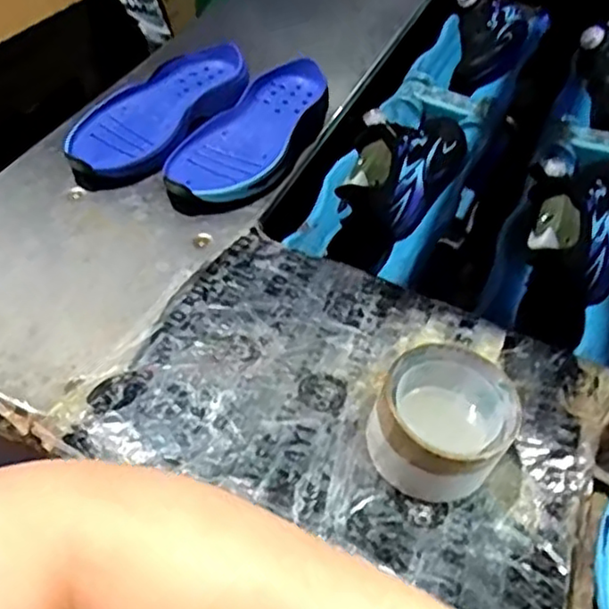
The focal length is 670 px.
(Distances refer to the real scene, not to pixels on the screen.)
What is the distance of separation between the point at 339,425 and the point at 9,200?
1.120 ft

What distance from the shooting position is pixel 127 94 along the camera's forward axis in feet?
2.11

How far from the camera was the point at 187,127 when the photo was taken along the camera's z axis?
0.61m

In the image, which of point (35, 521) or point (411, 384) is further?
point (411, 384)

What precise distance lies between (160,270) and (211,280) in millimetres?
44

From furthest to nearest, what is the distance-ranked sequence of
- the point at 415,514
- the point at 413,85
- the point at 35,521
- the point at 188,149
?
the point at 413,85 → the point at 188,149 → the point at 415,514 → the point at 35,521

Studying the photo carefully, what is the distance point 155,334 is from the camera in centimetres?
47.5

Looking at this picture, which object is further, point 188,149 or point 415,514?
point 188,149

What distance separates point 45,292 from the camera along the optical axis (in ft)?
1.61

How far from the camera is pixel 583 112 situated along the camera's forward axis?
80.1 centimetres

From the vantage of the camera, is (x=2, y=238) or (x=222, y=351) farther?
(x=2, y=238)

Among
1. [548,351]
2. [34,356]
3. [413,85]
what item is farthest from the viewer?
[413,85]

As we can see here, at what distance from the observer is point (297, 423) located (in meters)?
0.43

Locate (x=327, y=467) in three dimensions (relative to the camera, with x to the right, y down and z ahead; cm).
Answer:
(1.4, 9.9, 41.0)

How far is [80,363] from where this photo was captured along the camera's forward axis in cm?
45.5

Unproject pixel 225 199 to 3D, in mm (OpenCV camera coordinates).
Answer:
(-67, -89, 562)

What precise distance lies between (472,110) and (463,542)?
1.792 feet

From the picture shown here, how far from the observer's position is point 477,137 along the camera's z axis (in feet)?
2.45

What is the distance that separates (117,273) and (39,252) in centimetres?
6.5

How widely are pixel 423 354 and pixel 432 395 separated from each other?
3.1cm

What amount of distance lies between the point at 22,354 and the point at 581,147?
1.974ft

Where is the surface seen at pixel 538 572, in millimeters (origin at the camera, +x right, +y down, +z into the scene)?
(132, 151, 387)

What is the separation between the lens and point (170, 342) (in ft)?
1.53
